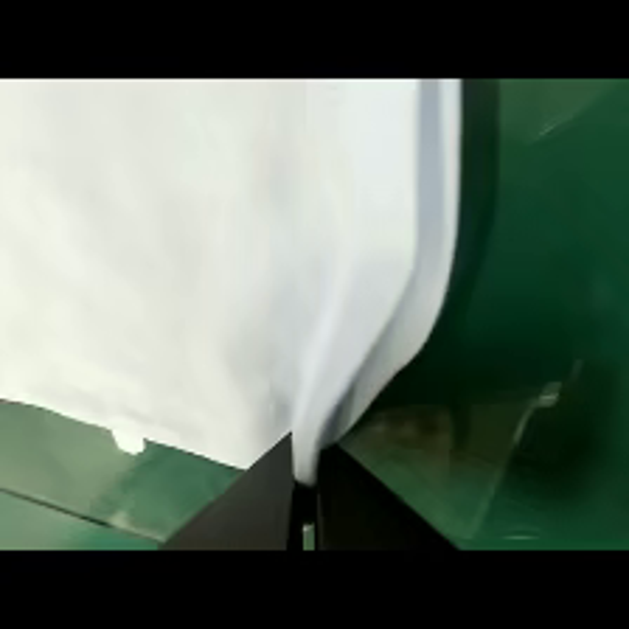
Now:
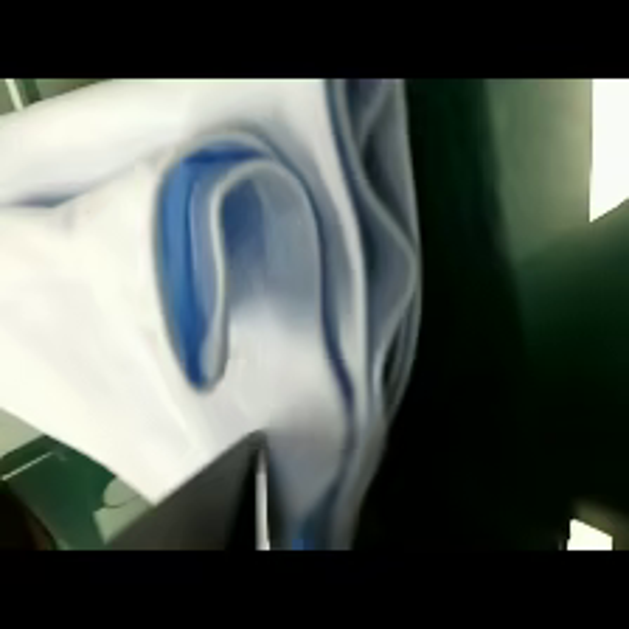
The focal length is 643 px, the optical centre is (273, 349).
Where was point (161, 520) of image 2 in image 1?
on the gripper
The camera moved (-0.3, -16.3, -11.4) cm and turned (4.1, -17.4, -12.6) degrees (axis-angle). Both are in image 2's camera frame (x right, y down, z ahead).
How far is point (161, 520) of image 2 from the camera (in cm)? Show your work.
In image 1: it moves with the camera, so can't triangulate
Estimated depth ≈ 11.4 cm
